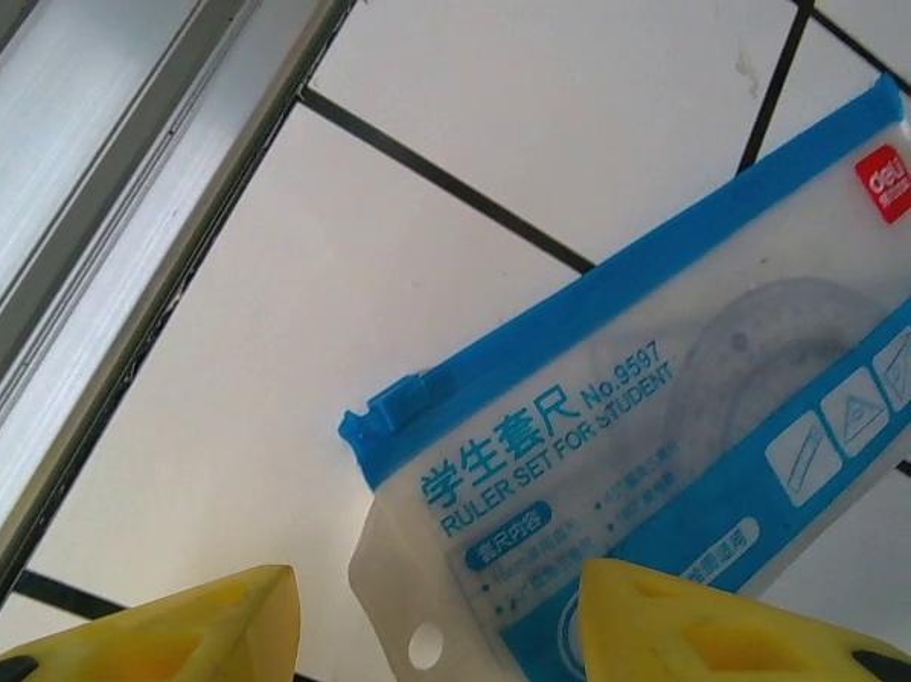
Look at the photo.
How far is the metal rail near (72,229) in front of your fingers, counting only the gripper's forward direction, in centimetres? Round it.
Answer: 4 centimetres
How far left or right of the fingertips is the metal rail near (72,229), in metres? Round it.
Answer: left: 0.06 metres
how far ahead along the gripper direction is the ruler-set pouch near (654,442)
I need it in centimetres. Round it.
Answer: 4 centimetres
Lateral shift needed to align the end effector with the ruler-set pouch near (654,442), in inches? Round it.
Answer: right: 2 inches
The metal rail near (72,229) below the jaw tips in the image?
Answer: no
